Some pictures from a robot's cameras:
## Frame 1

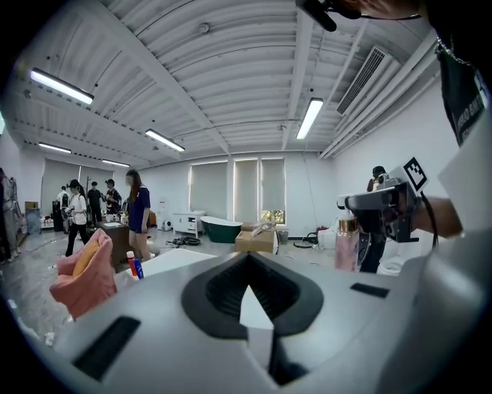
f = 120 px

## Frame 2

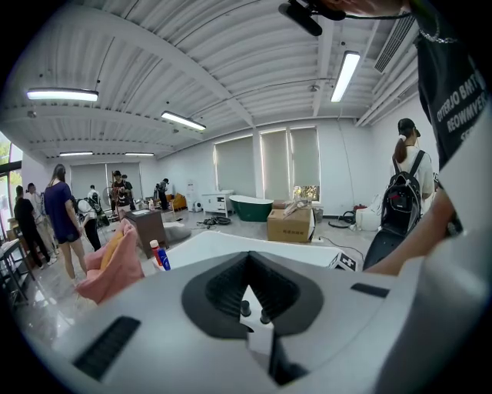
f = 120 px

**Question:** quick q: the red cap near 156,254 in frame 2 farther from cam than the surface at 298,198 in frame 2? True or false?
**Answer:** False.

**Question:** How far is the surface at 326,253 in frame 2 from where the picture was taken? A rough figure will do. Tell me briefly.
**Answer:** Approximately 3 ft.

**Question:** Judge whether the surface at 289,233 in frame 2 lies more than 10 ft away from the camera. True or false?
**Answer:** False.

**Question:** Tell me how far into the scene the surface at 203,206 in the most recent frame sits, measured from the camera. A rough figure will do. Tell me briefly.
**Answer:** The surface at 203,206 in the most recent frame sits about 13 ft away.

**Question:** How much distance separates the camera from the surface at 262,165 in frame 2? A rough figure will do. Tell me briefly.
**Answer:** I'd estimate 11 ft.

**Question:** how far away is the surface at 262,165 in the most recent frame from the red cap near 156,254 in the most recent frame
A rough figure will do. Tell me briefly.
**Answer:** They're about 11 ft apart.

